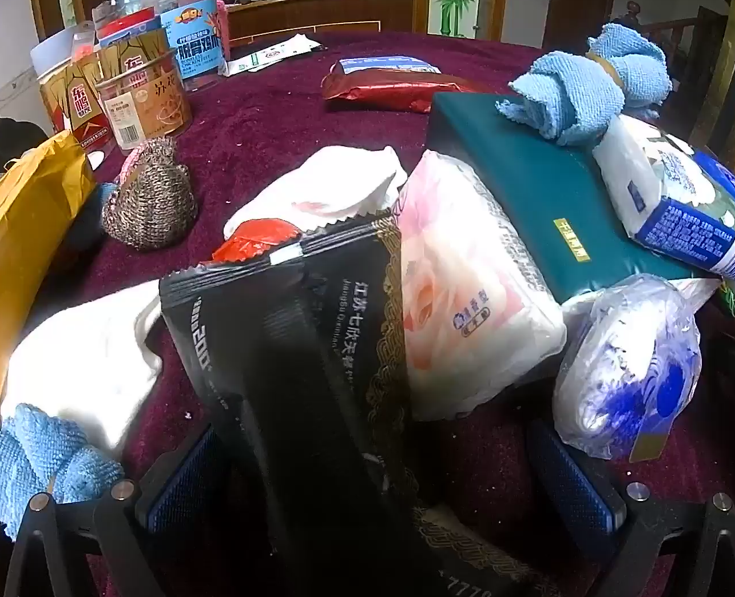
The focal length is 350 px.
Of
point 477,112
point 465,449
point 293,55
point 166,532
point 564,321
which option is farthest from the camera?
point 293,55

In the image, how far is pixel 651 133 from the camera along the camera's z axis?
79 millimetres

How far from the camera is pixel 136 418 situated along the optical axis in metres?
0.110

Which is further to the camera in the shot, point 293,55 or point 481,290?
point 293,55

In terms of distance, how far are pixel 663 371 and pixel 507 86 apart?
0.393 m

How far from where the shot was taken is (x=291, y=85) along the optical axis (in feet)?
1.059

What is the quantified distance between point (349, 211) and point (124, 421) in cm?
11.8

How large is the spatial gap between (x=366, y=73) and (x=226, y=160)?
15.5 cm

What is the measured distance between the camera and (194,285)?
0.074 metres

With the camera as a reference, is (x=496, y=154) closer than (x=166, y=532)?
No

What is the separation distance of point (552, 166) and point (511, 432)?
0.098 m

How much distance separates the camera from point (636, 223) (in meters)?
0.079

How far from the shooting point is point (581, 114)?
99mm

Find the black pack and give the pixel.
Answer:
(324, 376)

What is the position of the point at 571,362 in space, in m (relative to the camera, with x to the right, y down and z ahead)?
(0.051, 0.016, 0.077)

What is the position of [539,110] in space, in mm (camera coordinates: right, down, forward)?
(65, -74, 110)

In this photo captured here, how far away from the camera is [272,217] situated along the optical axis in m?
0.131

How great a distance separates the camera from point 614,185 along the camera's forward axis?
91 mm
